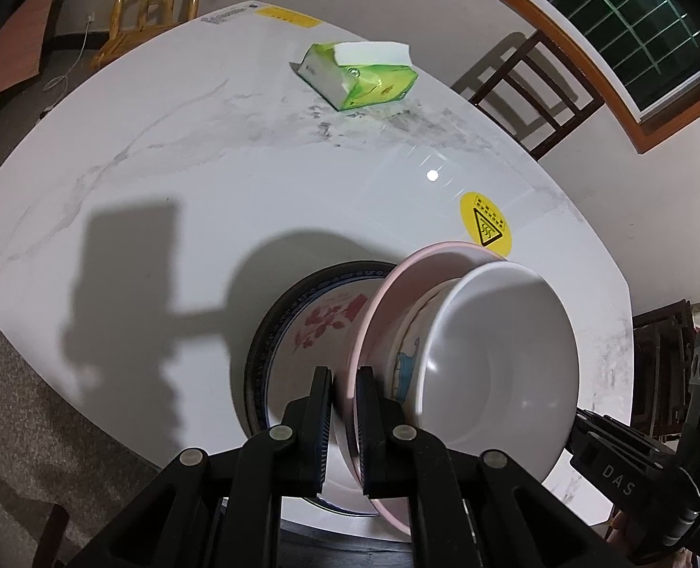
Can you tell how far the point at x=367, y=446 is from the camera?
7.1 cm
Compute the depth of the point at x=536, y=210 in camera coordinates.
44.6 cm
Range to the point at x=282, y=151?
27.3 cm
